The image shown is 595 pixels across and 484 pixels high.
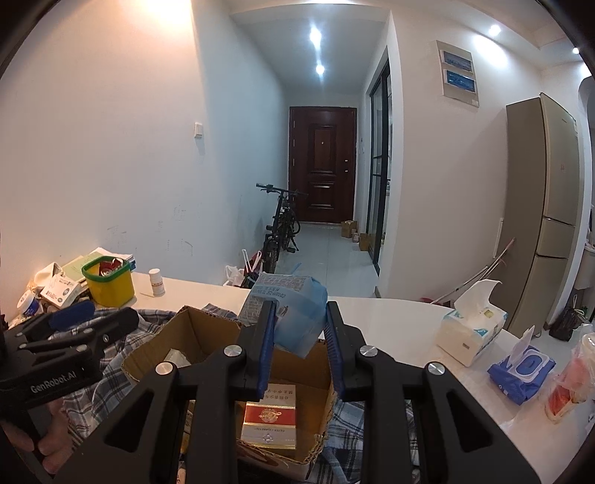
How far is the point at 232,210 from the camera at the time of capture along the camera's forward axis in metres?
1.836

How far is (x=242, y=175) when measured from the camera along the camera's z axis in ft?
6.425

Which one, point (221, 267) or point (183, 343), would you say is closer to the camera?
point (183, 343)

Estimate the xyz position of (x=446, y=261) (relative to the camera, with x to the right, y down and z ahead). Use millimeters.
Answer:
(1095, 97, 1418)

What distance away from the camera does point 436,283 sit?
148.3 centimetres

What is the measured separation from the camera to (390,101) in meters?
1.903

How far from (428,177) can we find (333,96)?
304.1cm

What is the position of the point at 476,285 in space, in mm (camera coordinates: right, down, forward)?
(308, 63, 298)

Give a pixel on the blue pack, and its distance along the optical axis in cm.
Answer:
(294, 317), 10.8 cm

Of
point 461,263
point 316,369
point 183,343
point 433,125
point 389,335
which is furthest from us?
point 461,263

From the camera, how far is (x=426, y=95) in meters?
1.081

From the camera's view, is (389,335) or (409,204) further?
(409,204)

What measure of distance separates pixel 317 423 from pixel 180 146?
1.291 metres

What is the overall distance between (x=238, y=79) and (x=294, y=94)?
2366 mm

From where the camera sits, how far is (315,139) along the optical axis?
145.77 inches

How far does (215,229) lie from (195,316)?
137.3 centimetres

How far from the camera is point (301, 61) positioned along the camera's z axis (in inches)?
84.91

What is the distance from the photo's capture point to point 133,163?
729mm
